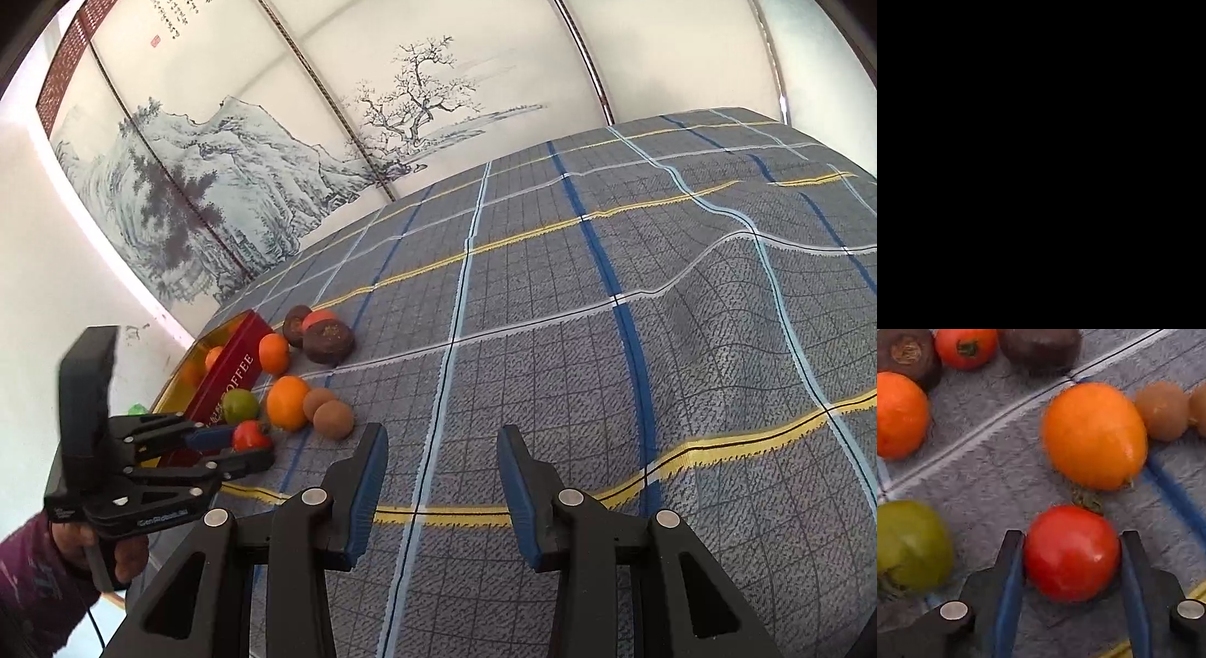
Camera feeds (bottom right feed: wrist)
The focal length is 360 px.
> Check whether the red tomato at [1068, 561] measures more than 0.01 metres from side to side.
Yes.
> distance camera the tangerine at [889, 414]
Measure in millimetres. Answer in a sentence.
Along the camera's viewing axis, the tangerine at [889, 414] is 135 millimetres out.
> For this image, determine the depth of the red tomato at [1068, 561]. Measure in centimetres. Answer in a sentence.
From the lens, the red tomato at [1068, 561] is about 10.0 centimetres away.
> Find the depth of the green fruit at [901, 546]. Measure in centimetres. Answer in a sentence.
Seen from the camera, the green fruit at [901, 546] lies at a depth of 10.6 centimetres.
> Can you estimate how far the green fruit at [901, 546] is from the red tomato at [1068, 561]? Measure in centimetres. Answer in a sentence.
The estimated distance from the green fruit at [901, 546] to the red tomato at [1068, 561] is 5.5 centimetres.
